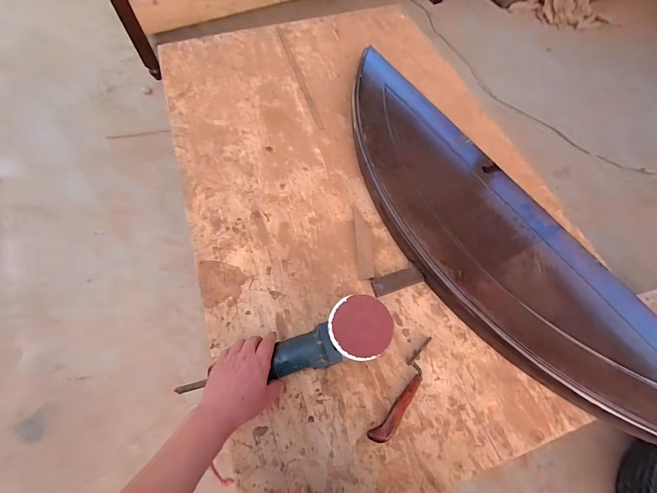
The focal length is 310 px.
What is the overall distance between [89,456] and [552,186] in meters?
2.196

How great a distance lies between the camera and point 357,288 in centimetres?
60.2

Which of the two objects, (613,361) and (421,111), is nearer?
(613,361)

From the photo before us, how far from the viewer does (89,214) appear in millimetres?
1537

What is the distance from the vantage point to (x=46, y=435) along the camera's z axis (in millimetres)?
1075

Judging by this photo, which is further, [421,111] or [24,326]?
[24,326]

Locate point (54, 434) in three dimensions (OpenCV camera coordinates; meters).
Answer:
(-0.941, 0.644, 1.080)

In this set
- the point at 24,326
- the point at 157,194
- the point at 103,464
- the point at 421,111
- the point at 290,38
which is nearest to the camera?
the point at 421,111

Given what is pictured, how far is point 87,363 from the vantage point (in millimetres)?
1205

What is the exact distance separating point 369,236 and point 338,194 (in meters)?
0.129

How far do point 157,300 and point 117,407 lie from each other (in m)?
0.394

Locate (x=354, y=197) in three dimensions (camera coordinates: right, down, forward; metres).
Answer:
(0.056, -0.109, 0.696)

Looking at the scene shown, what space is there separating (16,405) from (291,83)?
1.440 meters

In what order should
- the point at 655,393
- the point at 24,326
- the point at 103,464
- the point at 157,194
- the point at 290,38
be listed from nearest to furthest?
the point at 655,393 < the point at 290,38 < the point at 103,464 < the point at 24,326 < the point at 157,194

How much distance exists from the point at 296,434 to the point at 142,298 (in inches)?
42.98

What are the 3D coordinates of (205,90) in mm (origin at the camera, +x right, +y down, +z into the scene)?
(-328, -418, 842)

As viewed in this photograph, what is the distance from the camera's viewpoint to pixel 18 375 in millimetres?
1167

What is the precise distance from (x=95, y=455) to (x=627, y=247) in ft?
7.341

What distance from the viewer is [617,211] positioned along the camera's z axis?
1415 mm

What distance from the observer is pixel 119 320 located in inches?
50.24

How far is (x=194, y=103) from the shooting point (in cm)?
81.5

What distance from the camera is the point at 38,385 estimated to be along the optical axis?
1.157m
